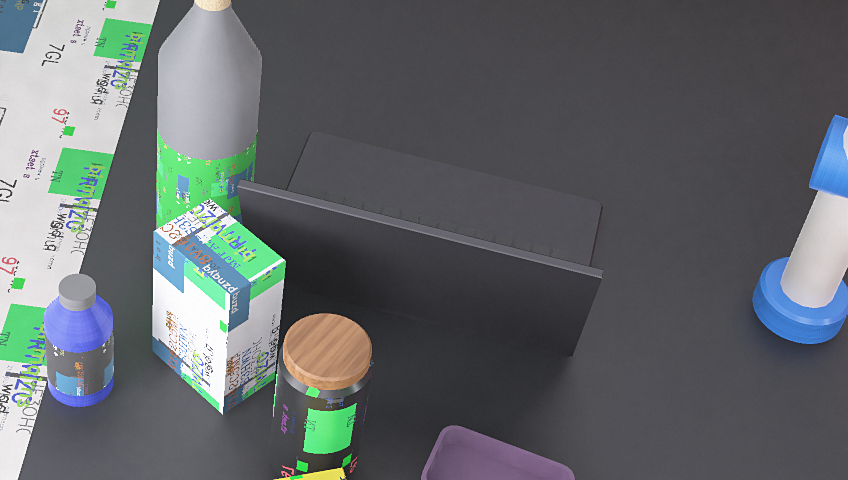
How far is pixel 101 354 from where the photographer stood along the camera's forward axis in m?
1.33

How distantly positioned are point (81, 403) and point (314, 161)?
1.222ft

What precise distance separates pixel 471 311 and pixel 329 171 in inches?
9.89

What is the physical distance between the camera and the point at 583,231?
157.8 centimetres

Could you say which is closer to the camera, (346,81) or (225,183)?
(225,183)

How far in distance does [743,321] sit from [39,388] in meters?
1.07

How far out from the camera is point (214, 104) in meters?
1.33

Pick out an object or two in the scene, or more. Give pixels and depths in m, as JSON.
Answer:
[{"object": "jar", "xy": [320, 396], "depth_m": 1.238}]

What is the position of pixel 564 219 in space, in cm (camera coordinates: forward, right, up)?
(158.6, 14.1, 2.1)

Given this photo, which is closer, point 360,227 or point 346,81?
point 360,227

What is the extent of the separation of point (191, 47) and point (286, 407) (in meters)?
0.31

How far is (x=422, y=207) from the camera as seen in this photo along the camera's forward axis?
5.157 ft

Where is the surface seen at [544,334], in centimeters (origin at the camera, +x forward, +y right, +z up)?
(143.4, 10.9, -8.6)

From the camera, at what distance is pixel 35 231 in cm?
239.0

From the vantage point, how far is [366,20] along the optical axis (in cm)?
178.8

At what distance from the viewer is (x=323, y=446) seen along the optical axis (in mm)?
1283

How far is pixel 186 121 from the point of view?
52.93 inches

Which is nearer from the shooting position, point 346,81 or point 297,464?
point 297,464
